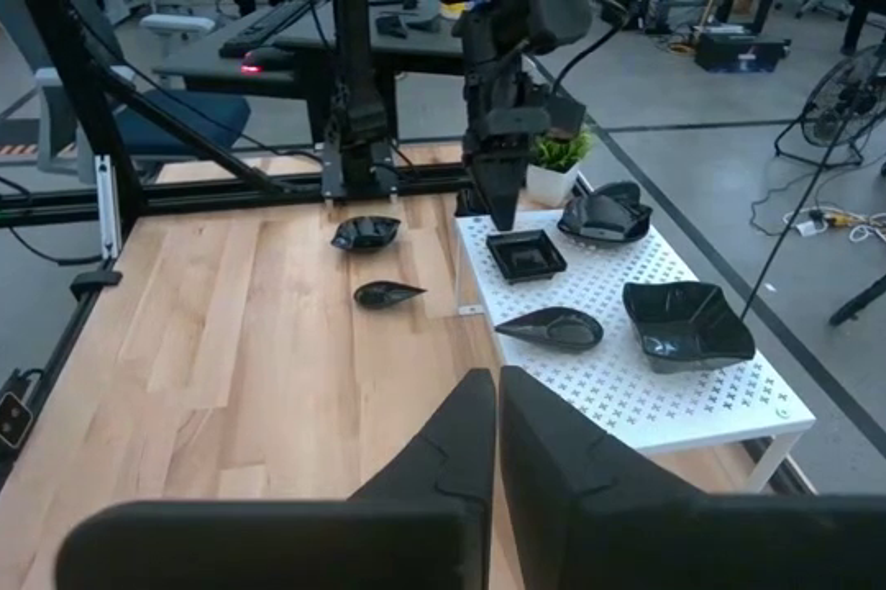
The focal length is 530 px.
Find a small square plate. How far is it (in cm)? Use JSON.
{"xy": [529, 261], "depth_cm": 52.6}
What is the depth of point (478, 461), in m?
0.07
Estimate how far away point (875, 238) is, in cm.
238.5
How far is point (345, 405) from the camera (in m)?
0.57
